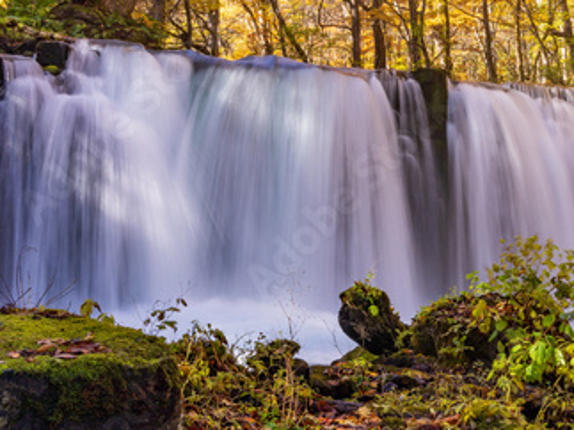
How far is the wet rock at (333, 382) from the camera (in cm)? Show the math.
Edges: (309, 374), (357, 390)
Real span ~ 38.7 cm
Apparent span = sqrt((357 - 309)**2 + (390 - 374)**2) = 51 px
Focal length ~ 630 px
Depth = focal length * real span / apparent span = 630 * 38.7 / 51 = 478.1 cm
